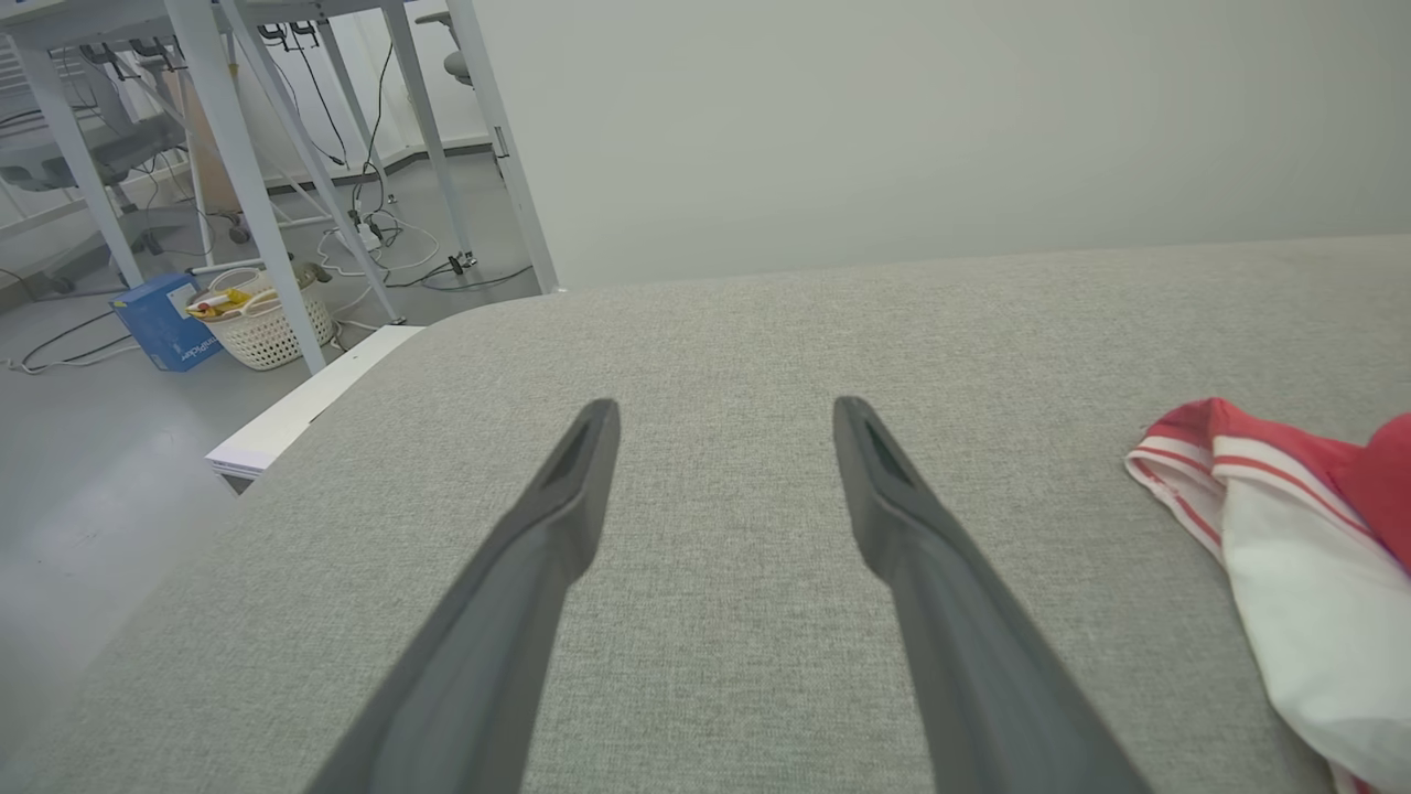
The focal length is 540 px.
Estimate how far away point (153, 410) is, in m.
1.234
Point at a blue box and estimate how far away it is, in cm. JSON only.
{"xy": [179, 343], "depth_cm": 130.0}
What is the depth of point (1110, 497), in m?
0.211
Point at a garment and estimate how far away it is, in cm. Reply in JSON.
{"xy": [1291, 500], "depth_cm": 17.6}
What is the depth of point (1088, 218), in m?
0.596
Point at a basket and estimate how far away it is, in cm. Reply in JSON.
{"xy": [251, 332], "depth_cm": 118.2}
